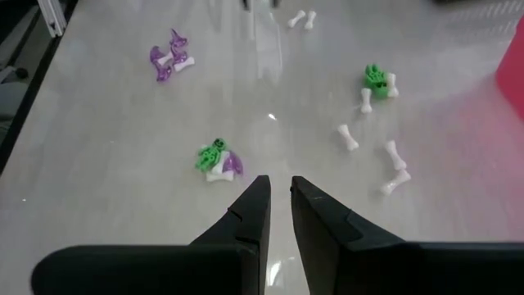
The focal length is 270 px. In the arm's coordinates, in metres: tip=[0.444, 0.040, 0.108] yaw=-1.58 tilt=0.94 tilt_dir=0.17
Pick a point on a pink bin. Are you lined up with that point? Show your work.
Pink bin: at (510, 72)
Where the gripper would land if it went straight down: (309, 243)
Gap right in the picture: about 0.167 m
Gap up in the picture: about 0.114 m
Picture right, in the arm's axes = (cos(yaw), sin(yaw)) = (cos(-1.58), sin(-1.58)) = (-0.009, -1.000)
Picture up, in the arm's axes = (-sin(yaw), cos(yaw)) = (1.000, -0.009)
Move = gap right * picture right + gap up * picture up = 0.167 * (-0.009, -1.000) + 0.114 * (1.000, -0.009) = (0.112, -0.168) m
New position = tip + move = (0.444, 0.040) + (0.112, -0.168) = (0.556, -0.128) m
Distance to move = sqrt(0.112^2 + (-0.168)^2) = 0.202 m
Lined up (within 0.02 m)? 0.202 >= 0.02, so no
